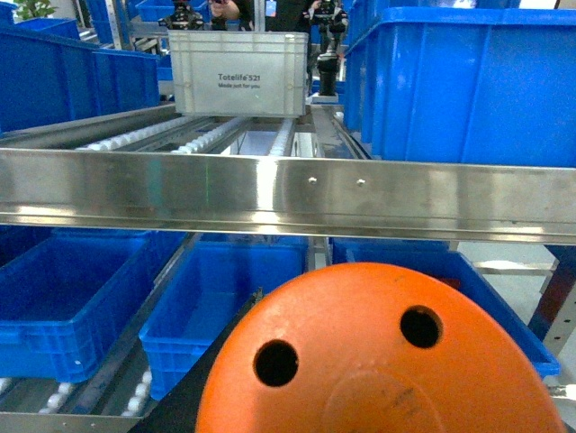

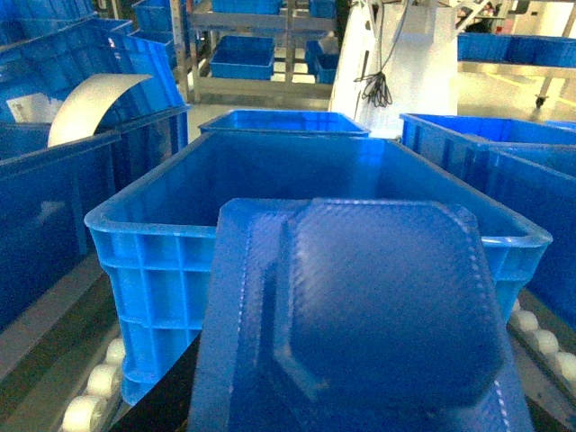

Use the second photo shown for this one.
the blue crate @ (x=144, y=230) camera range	224mm
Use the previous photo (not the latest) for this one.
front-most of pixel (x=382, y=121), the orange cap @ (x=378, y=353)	the orange cap @ (x=378, y=353)
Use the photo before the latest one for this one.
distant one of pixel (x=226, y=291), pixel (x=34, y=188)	pixel (x=226, y=291)
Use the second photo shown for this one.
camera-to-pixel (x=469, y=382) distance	61mm
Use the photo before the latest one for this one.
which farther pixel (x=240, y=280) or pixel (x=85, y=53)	pixel (x=240, y=280)
